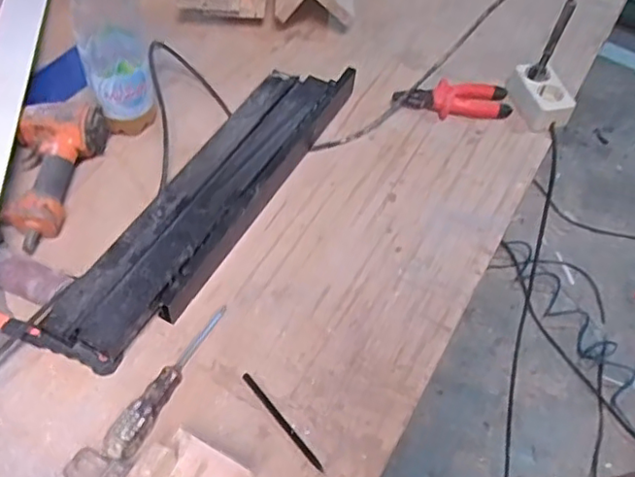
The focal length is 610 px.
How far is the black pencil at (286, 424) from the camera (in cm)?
67.1
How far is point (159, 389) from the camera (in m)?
0.655
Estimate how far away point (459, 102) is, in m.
0.905
